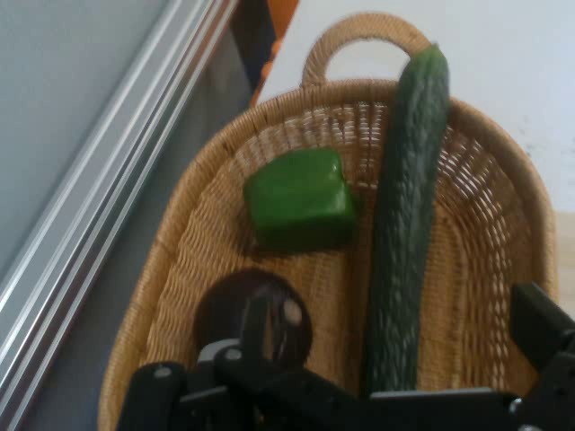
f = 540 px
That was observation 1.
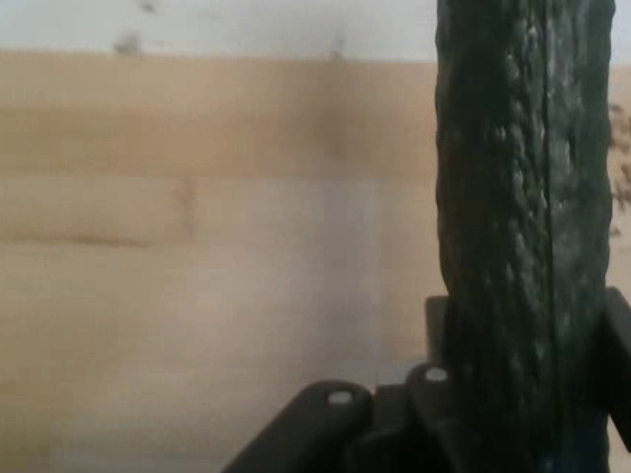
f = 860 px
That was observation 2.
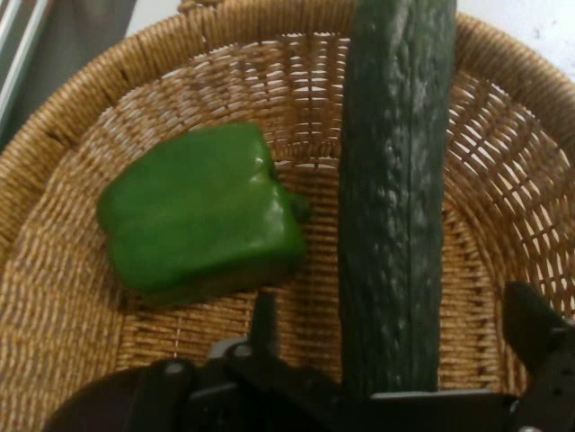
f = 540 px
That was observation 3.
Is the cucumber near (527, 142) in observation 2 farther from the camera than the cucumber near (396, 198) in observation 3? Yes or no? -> no
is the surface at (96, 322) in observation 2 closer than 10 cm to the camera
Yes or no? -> no
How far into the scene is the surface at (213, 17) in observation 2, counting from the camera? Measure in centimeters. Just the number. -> 30
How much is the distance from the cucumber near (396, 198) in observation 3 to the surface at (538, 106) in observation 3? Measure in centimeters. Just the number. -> 9
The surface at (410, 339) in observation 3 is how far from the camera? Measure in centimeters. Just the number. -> 18
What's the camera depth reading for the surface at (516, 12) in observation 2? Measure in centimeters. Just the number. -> 14
